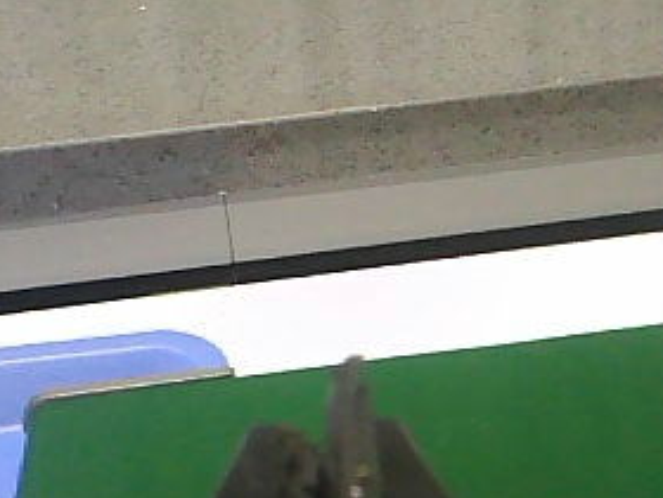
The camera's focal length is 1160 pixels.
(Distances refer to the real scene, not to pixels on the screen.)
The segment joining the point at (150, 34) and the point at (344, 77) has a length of 0.148m.
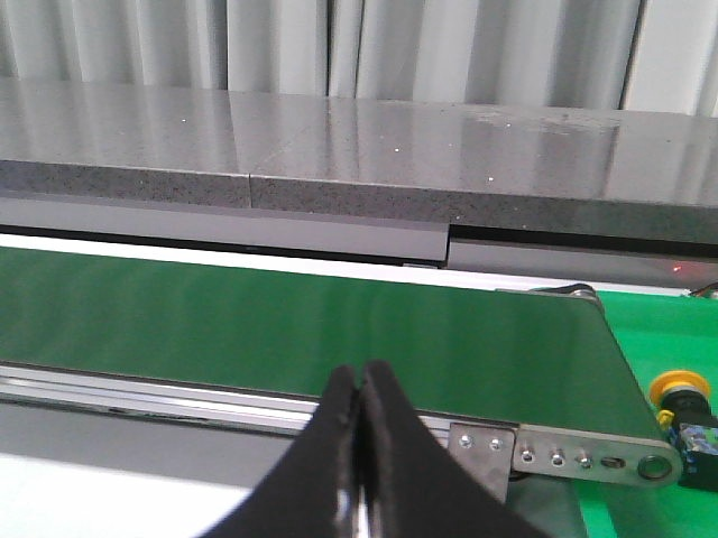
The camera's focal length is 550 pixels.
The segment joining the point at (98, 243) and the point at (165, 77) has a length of 0.691m.
